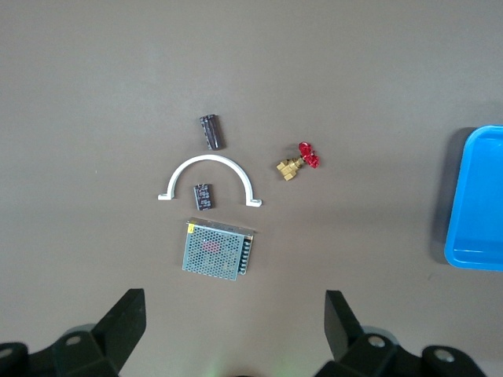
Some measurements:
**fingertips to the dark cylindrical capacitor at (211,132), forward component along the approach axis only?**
around 0.404 metres

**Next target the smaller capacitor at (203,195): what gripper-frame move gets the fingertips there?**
0.087 metres to the left; 0.019 metres up; 0.418 metres forward

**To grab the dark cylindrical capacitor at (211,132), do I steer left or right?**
left

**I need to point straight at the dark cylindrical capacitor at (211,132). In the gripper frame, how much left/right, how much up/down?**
0.067 metres to the left; 0.136 metres up

